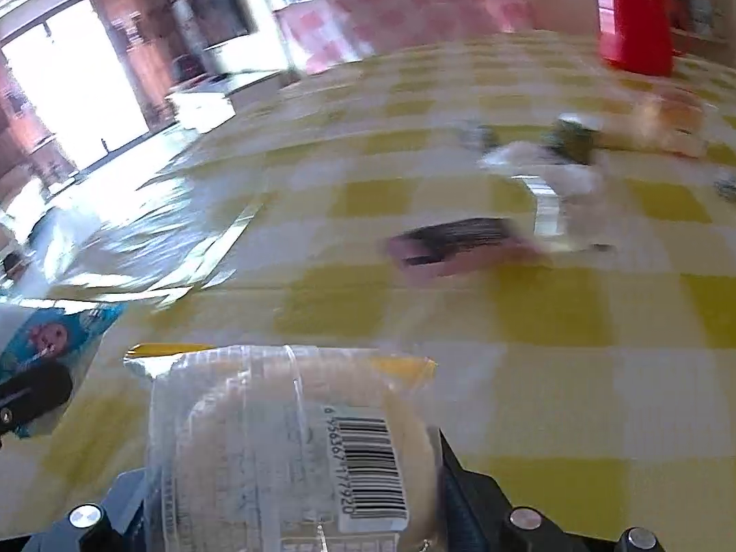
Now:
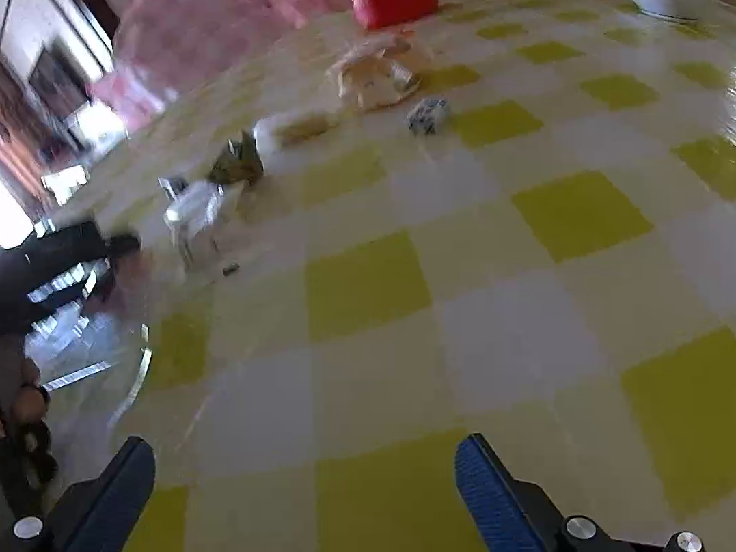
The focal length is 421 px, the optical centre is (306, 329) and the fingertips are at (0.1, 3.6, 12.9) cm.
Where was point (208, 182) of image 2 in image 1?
[546, 150]
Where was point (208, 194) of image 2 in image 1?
[558, 162]
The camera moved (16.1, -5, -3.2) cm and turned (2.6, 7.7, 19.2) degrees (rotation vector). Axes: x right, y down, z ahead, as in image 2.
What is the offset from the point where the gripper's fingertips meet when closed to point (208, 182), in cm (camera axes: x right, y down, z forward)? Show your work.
Same point in image 1: (546, 150)
Lens distortion: too large to triangulate
Depth ≈ 30.6 cm
Right of the camera ≈ -7.6 cm
Down from the camera ≈ -11.4 cm
Offset = (right, down, depth) - fingertips = (-7.6, -11.4, 30.6) - (0.1, 3.6, 12.9) = (-7.7, -15.0, 17.7) cm
Between the fingers? no
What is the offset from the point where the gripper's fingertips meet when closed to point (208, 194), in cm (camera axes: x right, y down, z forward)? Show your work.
Same point in image 1: (558, 162)
Lens distortion: too large to triangulate
Depth ≈ 29.2 cm
Right of the camera ≈ -7.2 cm
Down from the camera ≈ -9.9 cm
Offset = (right, down, depth) - fingertips = (-7.2, -9.9, 29.2) - (0.1, 3.6, 12.9) = (-7.3, -13.5, 16.3) cm
Between the fingers? no
